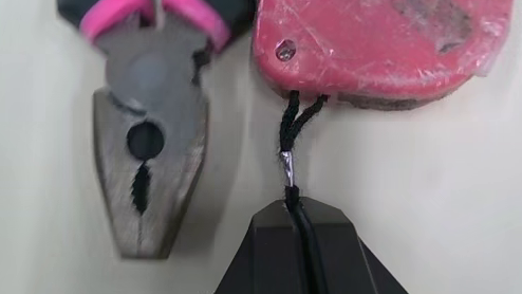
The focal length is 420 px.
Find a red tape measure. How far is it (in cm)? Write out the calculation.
Position in the image: (385, 4)
Edge pixels: (257, 14), (511, 14)
Size in the image = 511 - 257 = 254 px
Real size ≈ 5.7 cm
Depth = focal length * real size / size in the image = 420 * 5.7 / 254 = 9.4 cm
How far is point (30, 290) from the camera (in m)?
0.103
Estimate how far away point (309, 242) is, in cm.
7.7
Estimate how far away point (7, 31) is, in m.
0.114
